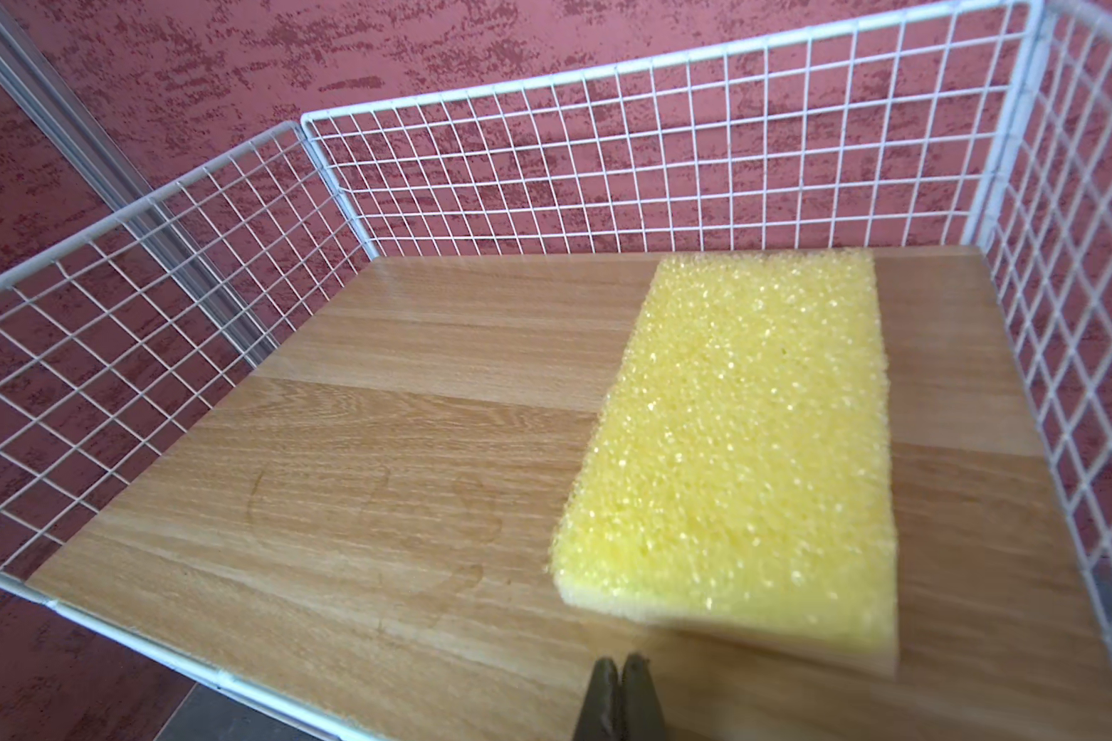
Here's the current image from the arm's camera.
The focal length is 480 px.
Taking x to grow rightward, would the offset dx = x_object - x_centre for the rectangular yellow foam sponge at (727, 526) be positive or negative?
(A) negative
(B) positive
(B) positive
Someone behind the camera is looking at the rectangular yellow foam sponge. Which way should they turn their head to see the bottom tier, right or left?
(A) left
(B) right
(A) left
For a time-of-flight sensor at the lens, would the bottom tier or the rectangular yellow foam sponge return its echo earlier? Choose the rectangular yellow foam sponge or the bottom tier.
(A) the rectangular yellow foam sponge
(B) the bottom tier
(A) the rectangular yellow foam sponge
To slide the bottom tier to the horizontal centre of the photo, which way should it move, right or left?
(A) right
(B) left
(A) right
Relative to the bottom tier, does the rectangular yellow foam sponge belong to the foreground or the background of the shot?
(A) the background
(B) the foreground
(B) the foreground
